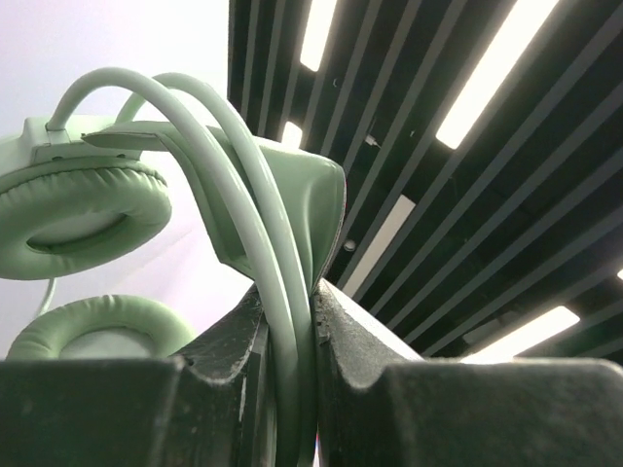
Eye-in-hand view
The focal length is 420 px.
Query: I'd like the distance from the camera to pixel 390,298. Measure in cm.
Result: 302.3 cm.
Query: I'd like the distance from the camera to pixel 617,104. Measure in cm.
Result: 148.8 cm.
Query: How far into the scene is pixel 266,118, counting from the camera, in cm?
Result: 295.8 cm.
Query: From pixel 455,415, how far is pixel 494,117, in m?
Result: 2.043 m.
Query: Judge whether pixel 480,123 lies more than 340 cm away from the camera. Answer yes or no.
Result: No.
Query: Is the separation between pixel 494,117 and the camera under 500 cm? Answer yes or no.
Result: Yes.
